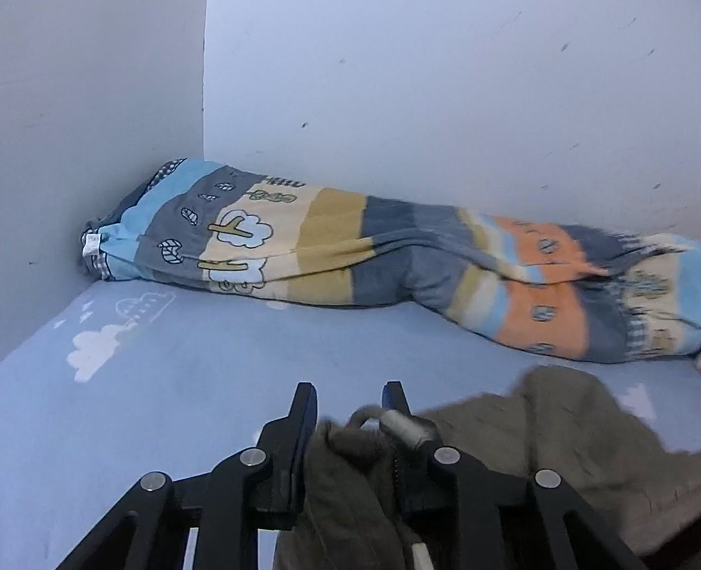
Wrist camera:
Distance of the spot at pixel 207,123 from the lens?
Approximately 93.6 cm
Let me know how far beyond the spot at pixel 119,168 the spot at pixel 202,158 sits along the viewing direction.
Approximately 34.4 cm
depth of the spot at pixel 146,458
Approximately 30.1 cm
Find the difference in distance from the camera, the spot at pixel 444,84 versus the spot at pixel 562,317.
Approximately 27.0 cm
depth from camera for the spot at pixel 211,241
Approximately 58.5 cm
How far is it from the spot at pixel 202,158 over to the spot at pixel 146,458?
Approximately 97.3 cm
